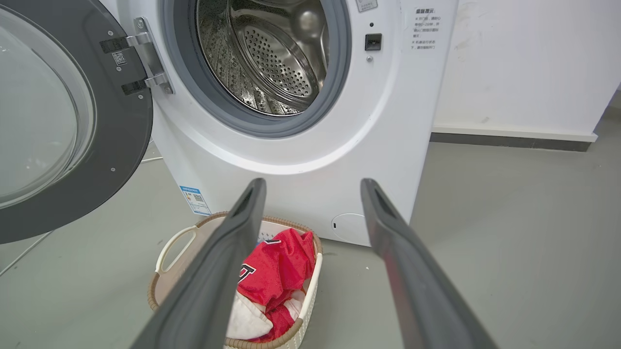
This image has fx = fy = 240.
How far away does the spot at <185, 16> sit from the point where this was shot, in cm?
The z-distance from the camera to the spot at <185, 16> is 43.1 cm.

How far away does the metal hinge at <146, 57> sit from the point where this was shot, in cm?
The z-distance from the camera to the metal hinge at <146, 57> is 44.7 cm.

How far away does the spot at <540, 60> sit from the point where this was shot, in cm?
The z-distance from the camera to the spot at <540, 60> is 72.1 cm.

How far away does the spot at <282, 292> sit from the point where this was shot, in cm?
The z-distance from the camera to the spot at <282, 292> is 43.8 cm.

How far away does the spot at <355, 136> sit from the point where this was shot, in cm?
The z-distance from the camera to the spot at <355, 136> is 42.8 cm.

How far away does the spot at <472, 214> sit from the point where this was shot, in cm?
The z-distance from the camera to the spot at <472, 214> is 67.7 cm.

